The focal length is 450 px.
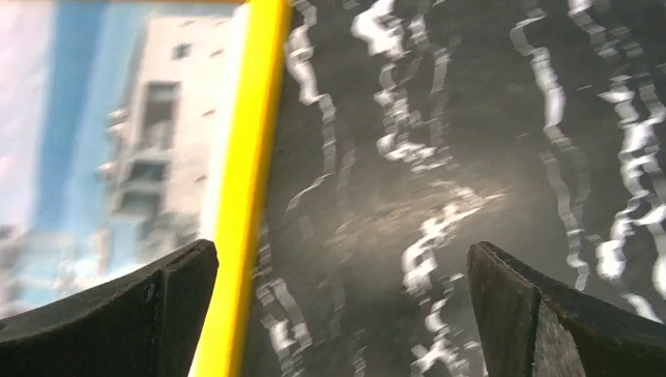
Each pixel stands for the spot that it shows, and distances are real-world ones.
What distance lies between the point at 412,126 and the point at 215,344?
171 mm

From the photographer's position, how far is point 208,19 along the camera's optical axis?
0.982ft

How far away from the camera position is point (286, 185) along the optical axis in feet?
0.92

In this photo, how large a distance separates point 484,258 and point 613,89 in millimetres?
189

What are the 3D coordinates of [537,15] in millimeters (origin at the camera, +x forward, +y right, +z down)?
(266, 124, -106)

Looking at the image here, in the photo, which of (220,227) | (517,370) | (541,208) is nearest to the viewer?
(517,370)

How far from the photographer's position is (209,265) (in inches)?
5.73

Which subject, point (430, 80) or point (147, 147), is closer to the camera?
point (430, 80)

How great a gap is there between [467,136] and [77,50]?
0.27 m

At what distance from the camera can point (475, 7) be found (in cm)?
27.4

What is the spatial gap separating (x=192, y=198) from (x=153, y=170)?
0.03 meters

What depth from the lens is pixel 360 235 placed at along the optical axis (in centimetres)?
26.7

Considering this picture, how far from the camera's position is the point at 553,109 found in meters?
0.26

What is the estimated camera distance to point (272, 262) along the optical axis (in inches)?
10.81

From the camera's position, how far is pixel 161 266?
11.8 centimetres

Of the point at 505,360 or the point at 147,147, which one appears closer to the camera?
the point at 505,360

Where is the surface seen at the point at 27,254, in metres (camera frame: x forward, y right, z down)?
(0.304, -0.199, 0.043)

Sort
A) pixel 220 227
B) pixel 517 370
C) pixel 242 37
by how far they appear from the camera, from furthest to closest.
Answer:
pixel 242 37 → pixel 220 227 → pixel 517 370

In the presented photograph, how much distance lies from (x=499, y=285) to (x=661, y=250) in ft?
0.60

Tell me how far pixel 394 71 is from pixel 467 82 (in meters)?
0.04

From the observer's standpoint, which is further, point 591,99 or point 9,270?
point 9,270

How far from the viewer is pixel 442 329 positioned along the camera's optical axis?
0.25m

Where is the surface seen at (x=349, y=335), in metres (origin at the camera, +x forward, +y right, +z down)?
(0.259, 0.010, 0.085)
